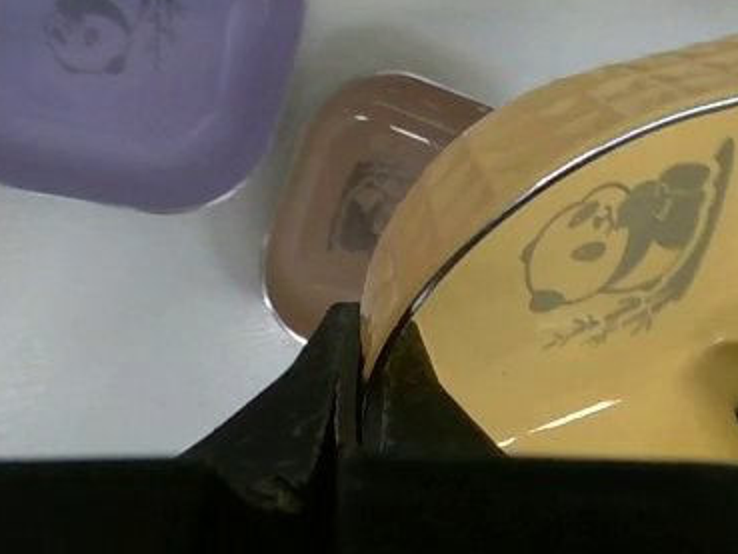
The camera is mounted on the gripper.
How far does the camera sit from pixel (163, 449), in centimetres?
40.4 centimetres
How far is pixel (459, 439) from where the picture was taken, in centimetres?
8.6 centimetres
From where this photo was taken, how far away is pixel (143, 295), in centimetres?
37.7 centimetres
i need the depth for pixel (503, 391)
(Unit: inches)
7.2 inches
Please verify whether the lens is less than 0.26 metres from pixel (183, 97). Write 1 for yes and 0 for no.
0
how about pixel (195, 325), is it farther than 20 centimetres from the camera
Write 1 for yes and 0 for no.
1
